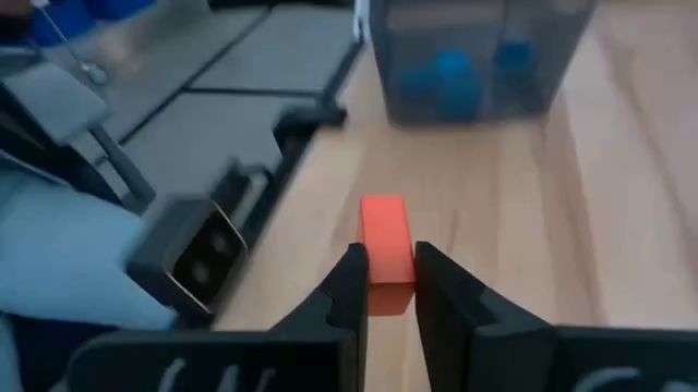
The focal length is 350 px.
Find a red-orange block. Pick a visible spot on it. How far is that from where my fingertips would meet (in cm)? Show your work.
Where the fingertips would meet: at (385, 257), depth: about 10.9 cm
Red-orange block: at (385, 245), depth: about 10.7 cm
Ahead = object depth - fingertip depth = 10.7 - 10.9 = -0.2 cm
Right of the fingertips: about 0.0 cm
Down from the fingertips: about -0.4 cm
Total distance = sqrt(ahead^2 + right^2 + down^2) = sqrt((-0.2)^2 + 0.0^2 + (-0.4)^2) = 0.4 cm
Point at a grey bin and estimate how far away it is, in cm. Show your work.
Position in the image: (480, 54)
Opposite edges: (377, 63), (567, 63)
Size in the image = 567 - 377 = 190 px
Actual size: about 12.2 cm
Distance = focal length * actual size / size in the image = 350 * 12.2 / 190 = 22.5 cm
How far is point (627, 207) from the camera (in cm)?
19.6
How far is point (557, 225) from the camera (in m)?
0.195
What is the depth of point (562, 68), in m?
0.227
